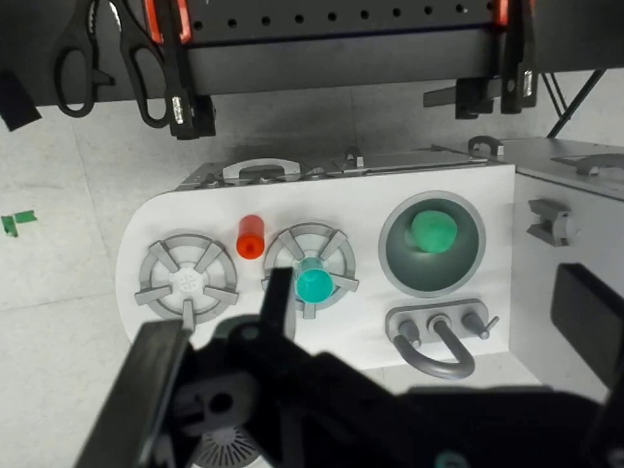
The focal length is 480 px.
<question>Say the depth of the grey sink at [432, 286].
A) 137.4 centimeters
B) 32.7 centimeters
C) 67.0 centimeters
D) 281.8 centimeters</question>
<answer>C</answer>
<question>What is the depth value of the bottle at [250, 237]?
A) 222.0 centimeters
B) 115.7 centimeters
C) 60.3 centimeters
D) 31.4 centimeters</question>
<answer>C</answer>
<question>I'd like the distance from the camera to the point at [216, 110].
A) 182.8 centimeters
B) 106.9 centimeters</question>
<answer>B</answer>
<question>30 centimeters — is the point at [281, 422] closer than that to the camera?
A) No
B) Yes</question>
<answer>B</answer>
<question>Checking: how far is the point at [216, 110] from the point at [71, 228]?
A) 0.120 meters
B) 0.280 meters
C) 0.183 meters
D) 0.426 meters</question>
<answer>D</answer>
